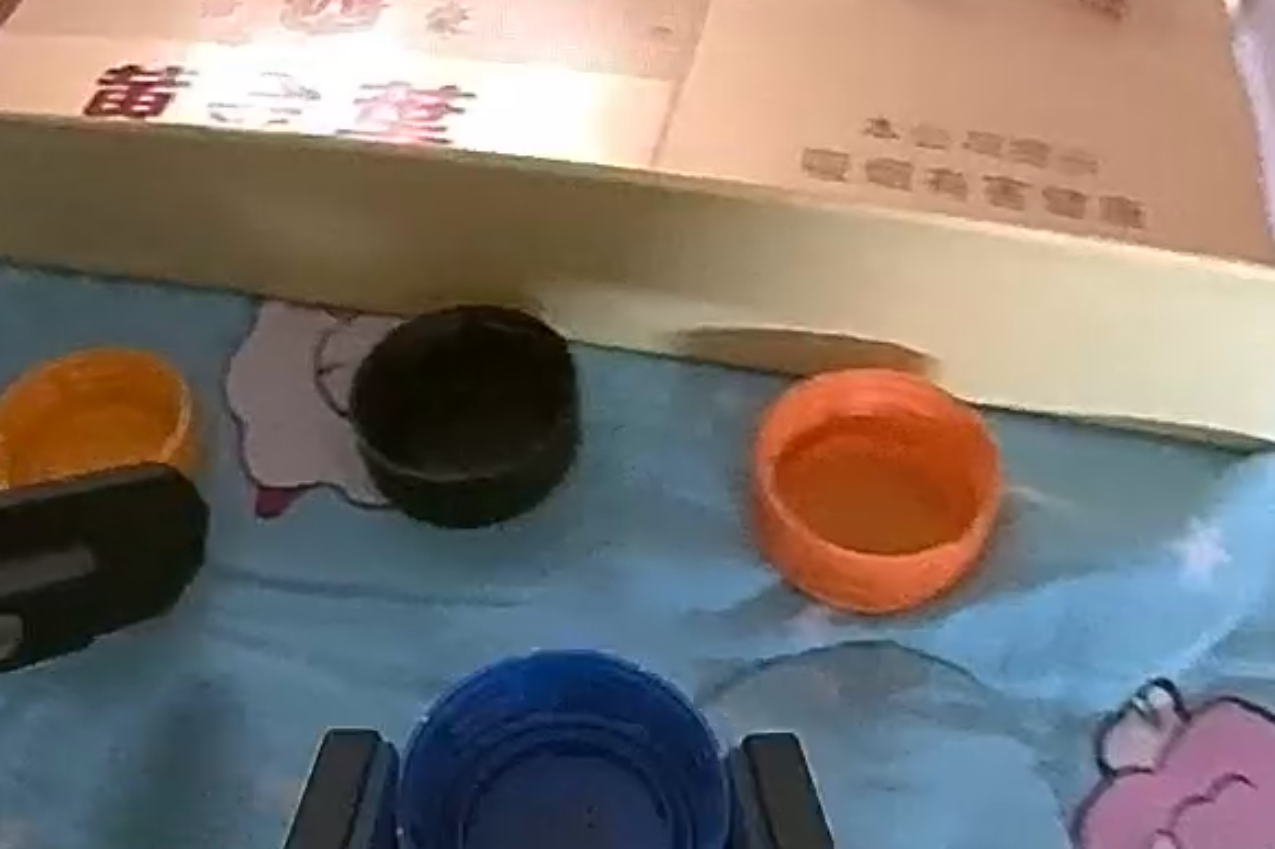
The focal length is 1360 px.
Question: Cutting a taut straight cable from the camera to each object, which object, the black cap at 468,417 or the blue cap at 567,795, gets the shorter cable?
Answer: the blue cap

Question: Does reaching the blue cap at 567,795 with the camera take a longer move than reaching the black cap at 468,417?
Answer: no

